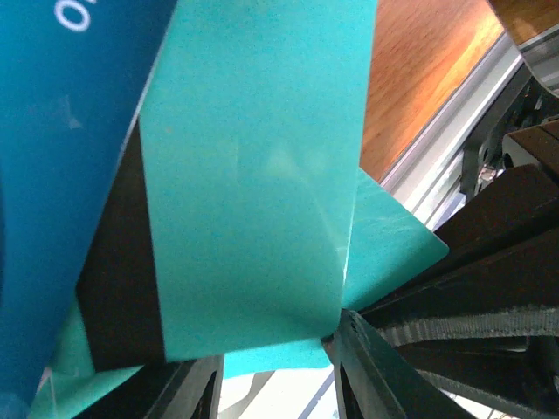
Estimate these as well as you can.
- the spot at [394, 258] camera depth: 0.094m
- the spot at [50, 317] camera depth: 0.065m
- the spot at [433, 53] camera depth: 0.145m
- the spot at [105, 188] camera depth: 0.061m
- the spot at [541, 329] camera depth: 0.075m
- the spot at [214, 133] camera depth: 0.064m
